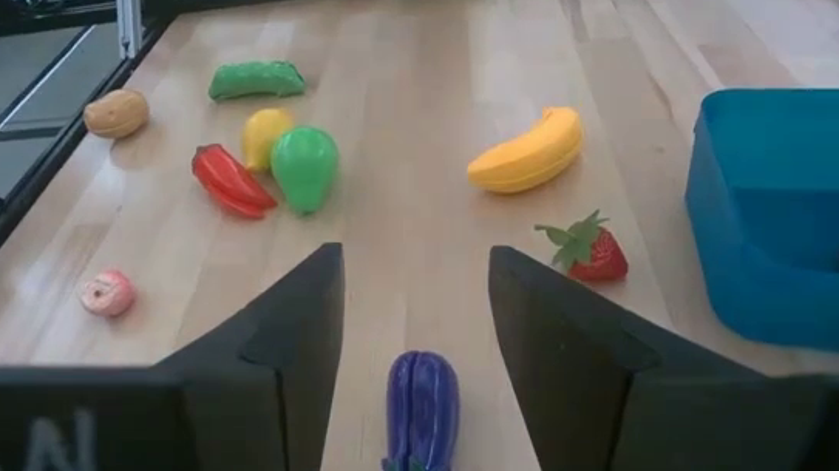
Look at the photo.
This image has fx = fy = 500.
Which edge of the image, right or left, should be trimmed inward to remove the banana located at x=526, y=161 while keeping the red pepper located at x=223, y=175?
right
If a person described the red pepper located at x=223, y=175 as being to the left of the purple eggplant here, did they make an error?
no
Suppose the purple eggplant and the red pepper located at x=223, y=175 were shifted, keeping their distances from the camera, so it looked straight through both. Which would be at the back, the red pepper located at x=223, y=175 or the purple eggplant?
the red pepper
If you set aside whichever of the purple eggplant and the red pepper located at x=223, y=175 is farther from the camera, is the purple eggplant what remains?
yes
